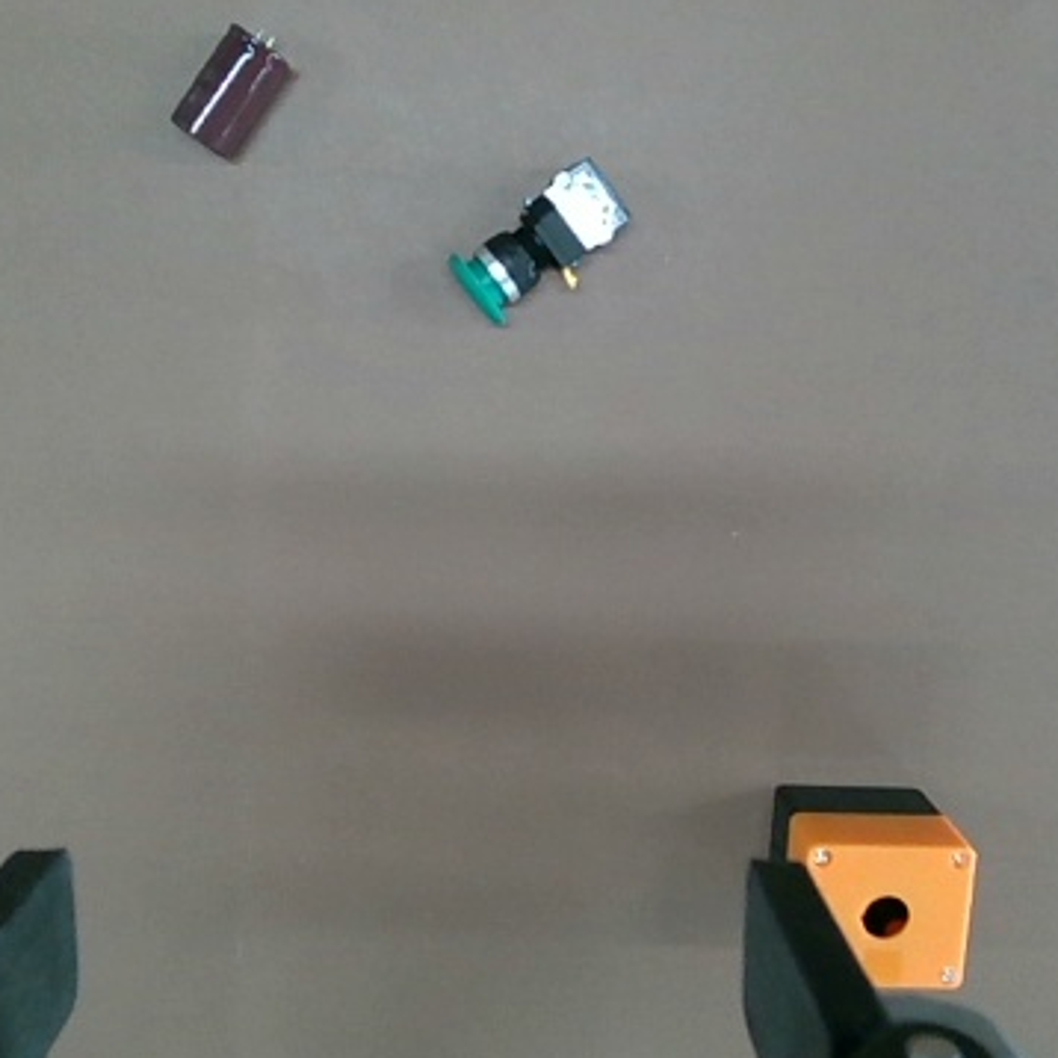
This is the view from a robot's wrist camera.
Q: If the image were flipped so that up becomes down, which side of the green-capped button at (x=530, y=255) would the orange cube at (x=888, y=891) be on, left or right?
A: right
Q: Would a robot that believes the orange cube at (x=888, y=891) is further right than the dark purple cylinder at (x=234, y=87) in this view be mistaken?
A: no
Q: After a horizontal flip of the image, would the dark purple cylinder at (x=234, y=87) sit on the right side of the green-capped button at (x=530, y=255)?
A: yes
